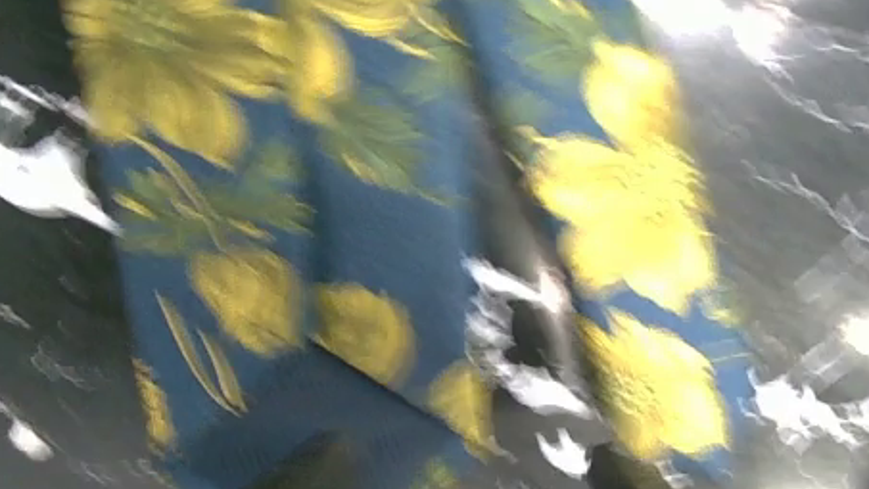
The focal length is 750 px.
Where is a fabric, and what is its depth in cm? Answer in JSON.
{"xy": [290, 52], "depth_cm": 12.6}
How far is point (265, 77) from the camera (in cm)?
12.6
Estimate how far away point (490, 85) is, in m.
0.136
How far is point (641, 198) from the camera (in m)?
0.146
